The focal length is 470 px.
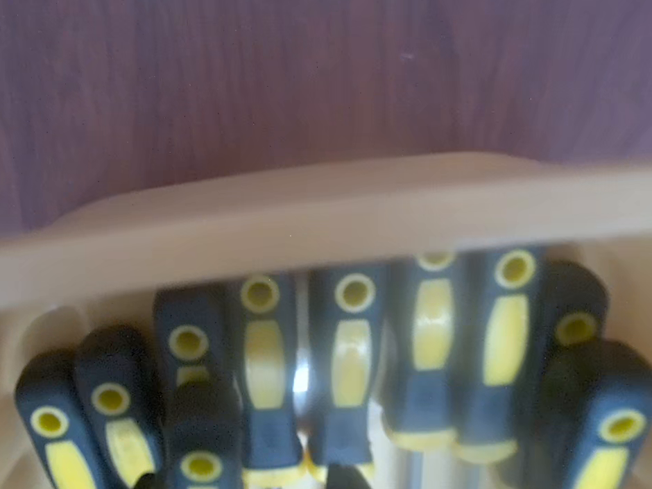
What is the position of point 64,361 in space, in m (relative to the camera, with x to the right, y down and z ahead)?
(-0.063, 0.026, 0.104)

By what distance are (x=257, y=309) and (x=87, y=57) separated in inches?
2.51

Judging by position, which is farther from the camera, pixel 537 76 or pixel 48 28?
pixel 537 76

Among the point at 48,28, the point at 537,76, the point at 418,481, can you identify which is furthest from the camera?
the point at 418,481

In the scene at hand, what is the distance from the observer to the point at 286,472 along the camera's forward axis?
0.392 ft

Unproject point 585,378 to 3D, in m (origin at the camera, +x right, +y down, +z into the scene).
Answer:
(0.050, 0.025, 0.104)

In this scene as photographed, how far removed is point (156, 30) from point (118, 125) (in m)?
0.021

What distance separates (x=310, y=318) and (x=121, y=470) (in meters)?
0.058

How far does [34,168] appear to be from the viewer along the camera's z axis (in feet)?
0.323

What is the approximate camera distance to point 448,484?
0.144 metres

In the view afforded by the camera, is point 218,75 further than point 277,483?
No

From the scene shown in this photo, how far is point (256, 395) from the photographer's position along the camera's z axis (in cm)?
10.9

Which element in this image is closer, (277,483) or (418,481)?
(277,483)

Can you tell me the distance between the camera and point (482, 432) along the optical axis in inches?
4.75

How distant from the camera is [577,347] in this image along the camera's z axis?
4.31 inches

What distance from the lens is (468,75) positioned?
107 millimetres

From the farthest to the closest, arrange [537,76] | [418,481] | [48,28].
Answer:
[418,481] → [537,76] → [48,28]

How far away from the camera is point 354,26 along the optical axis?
10.0 centimetres

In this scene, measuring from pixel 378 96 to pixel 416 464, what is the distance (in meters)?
0.096

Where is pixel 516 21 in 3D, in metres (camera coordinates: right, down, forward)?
(0.039, -0.045, 0.105)

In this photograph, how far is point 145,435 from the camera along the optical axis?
0.106 meters

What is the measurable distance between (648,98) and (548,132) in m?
0.022

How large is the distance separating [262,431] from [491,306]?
59 millimetres
